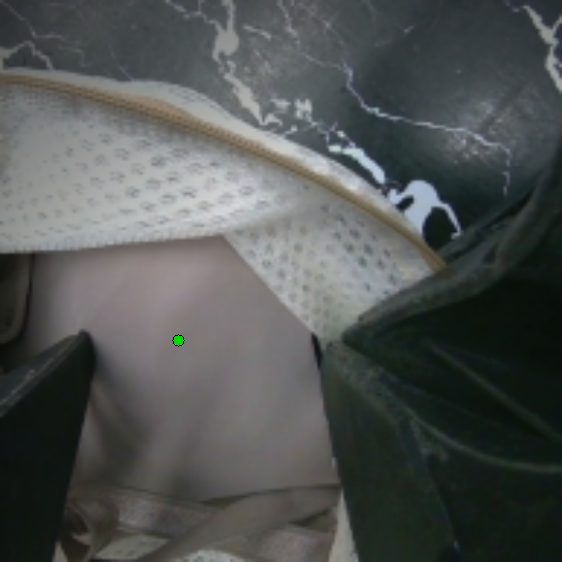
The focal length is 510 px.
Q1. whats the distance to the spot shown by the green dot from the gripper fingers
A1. ~0.9 centimetres

